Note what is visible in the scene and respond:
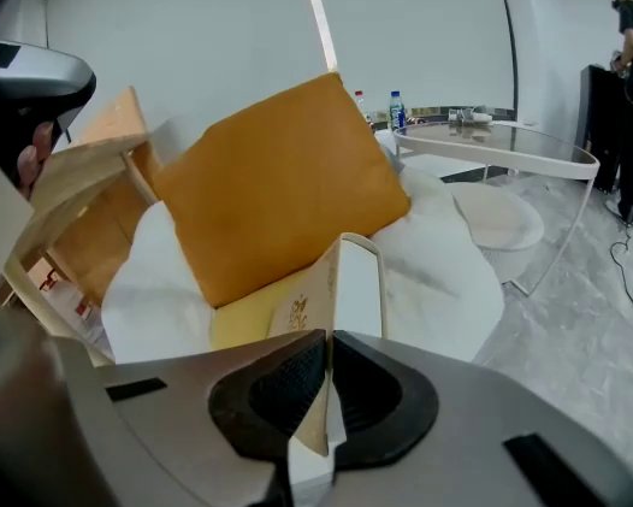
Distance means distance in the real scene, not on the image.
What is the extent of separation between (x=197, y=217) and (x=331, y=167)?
0.283 meters

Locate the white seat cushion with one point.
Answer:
[449, 248]

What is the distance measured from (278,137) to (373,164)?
0.194 m

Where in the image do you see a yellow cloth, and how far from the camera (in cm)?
(243, 322), 35.7 cm

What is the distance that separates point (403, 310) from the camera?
0.884 ft

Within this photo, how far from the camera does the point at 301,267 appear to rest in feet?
1.277

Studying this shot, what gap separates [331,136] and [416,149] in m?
0.190

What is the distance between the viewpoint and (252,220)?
1.097 ft

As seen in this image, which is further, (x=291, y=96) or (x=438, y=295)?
(x=291, y=96)

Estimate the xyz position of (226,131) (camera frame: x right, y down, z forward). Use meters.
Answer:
(-0.179, -0.233, 0.294)

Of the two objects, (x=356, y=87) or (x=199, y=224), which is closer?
(x=199, y=224)

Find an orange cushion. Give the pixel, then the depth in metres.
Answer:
(279, 182), 0.321 metres

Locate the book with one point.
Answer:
[344, 283]

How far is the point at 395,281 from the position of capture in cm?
31.5

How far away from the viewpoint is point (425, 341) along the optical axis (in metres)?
0.226

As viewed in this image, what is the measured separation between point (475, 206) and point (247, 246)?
74.0cm

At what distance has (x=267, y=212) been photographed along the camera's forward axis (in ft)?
1.090

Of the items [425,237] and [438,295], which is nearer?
[438,295]

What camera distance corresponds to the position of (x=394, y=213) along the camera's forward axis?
1.174 ft

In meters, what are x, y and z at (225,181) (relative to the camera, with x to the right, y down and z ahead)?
(-0.173, -0.134, 0.311)

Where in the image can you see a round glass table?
(507, 152)

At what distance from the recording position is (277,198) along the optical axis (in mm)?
327
